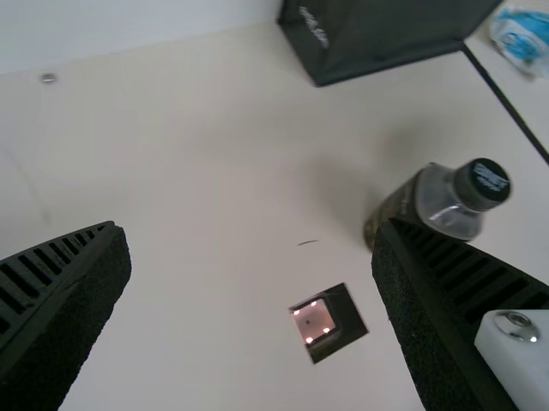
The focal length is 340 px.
The spot at x=293, y=189 or the bottle located at x=412, y=206: which one is nearer the camera?
bottle located at x=412, y=206
The spot at x=343, y=40 or the spot at x=40, y=290: which one is nearer the camera?
spot at x=40, y=290
Give me the range from the camera to the spot at x=213, y=145. I need it in centimetres. Digits only.
40.2
How much distance separates the camera from the spot at x=258, y=266 in centimetres? Digits only.
36.1
